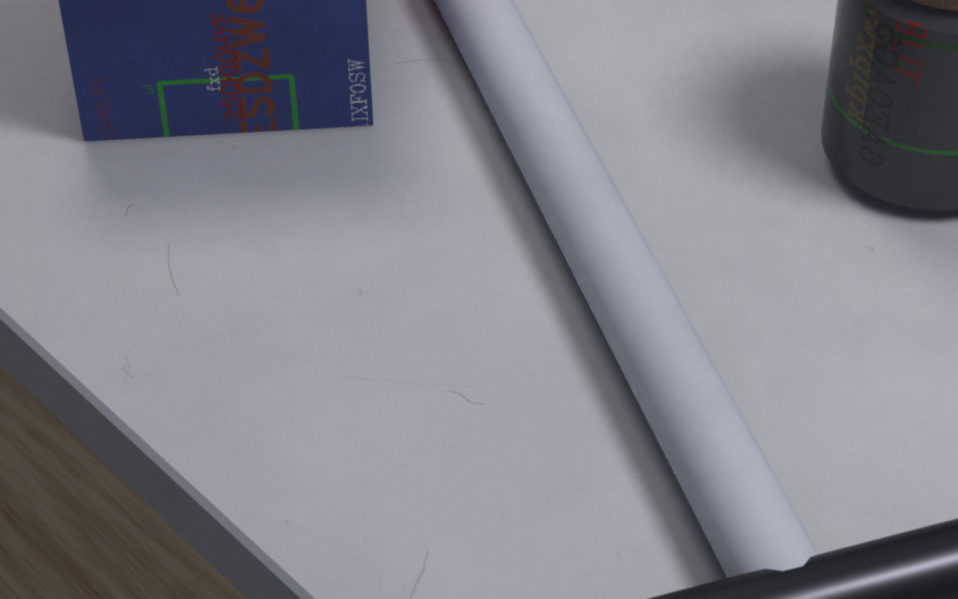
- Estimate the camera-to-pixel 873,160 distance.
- 27.0 inches
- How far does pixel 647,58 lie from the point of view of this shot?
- 29.9 inches
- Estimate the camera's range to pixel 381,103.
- 29.2 inches
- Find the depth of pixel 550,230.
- 27.3 inches
